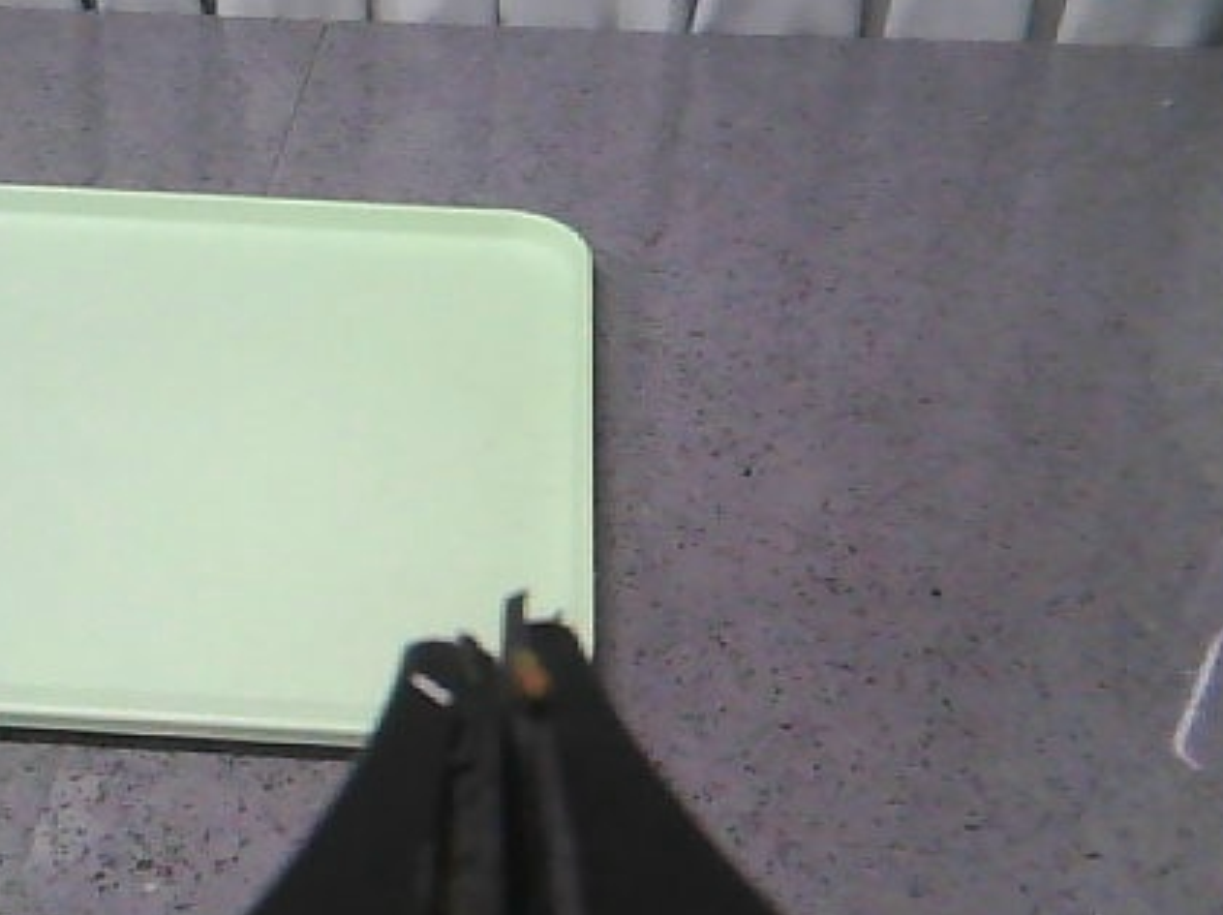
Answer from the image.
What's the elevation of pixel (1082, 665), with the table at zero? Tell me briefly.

Its height is 0.0 cm.

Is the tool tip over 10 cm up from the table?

Yes.

